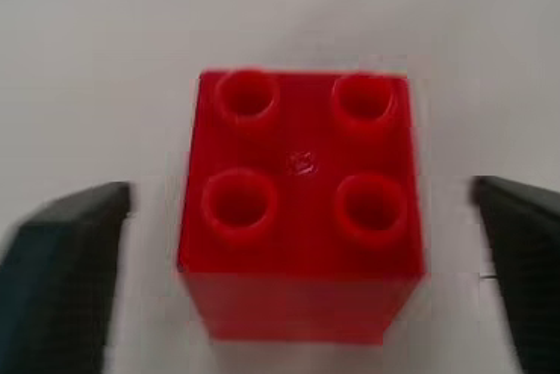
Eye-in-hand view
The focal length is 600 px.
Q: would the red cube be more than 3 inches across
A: No
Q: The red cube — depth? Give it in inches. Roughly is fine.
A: 4 inches
